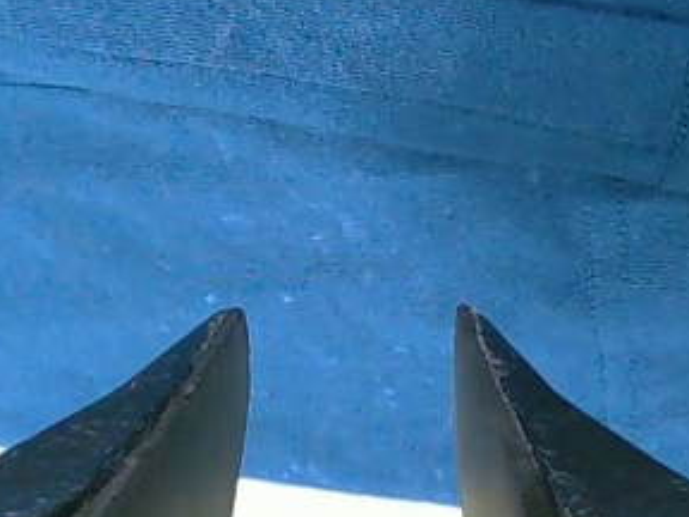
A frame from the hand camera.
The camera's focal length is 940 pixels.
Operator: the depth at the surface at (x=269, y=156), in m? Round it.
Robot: Roughly 0.18 m
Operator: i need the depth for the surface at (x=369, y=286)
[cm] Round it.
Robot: Roughly 20 cm
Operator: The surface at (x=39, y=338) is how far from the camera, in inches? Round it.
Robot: Roughly 9 in
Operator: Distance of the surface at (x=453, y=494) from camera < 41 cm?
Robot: Yep
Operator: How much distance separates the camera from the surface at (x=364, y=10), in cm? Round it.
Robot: Roughly 15 cm
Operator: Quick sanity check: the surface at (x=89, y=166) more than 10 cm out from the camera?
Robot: Yep
